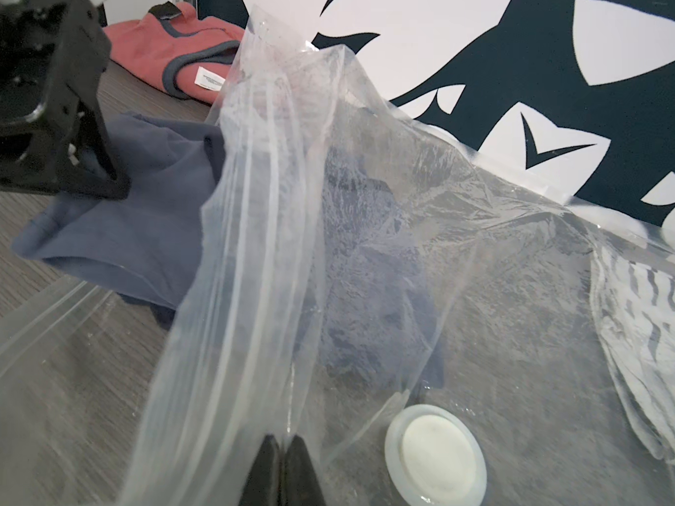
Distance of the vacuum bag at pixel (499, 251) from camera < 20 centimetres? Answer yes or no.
no
